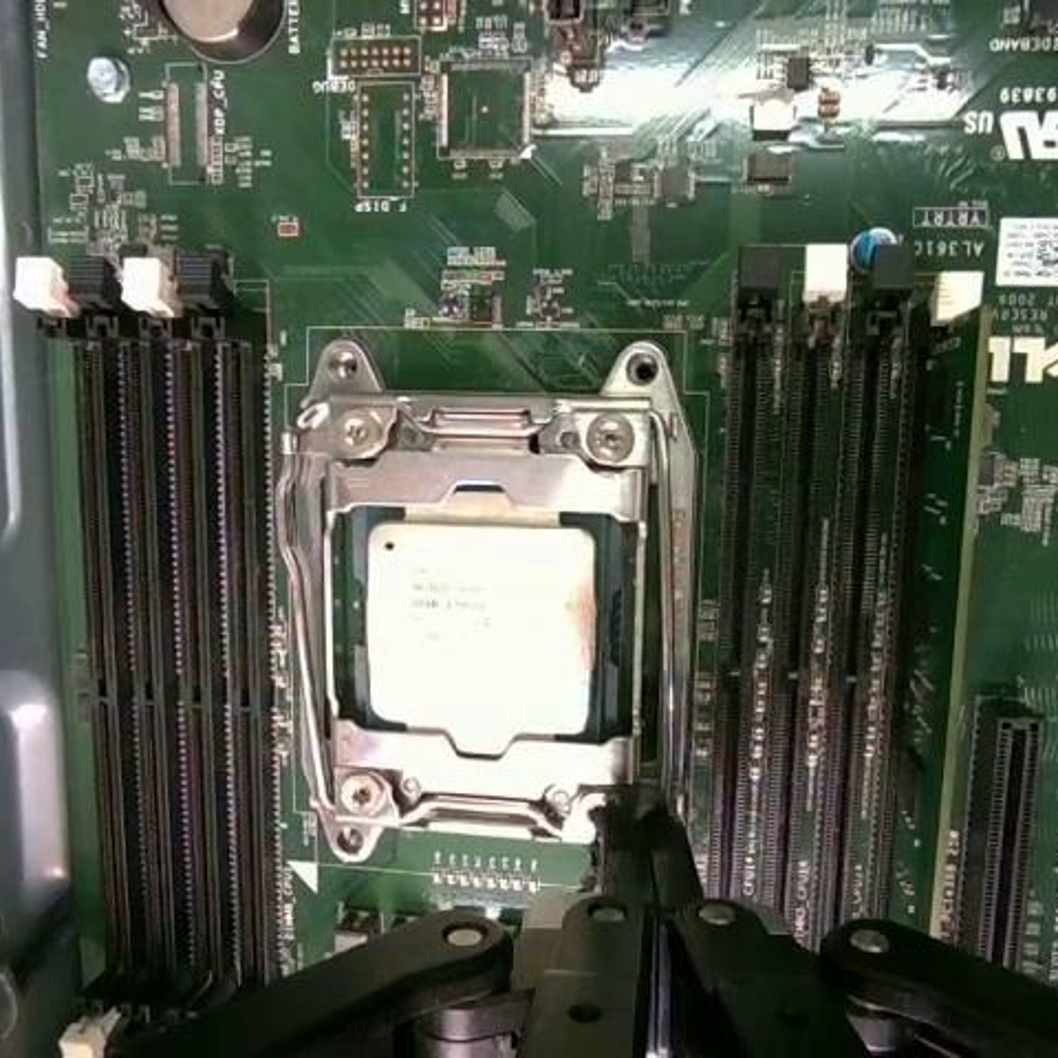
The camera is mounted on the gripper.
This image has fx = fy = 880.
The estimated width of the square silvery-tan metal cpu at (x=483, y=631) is 42 millimetres.
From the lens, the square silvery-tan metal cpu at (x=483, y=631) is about 158 millimetres away.
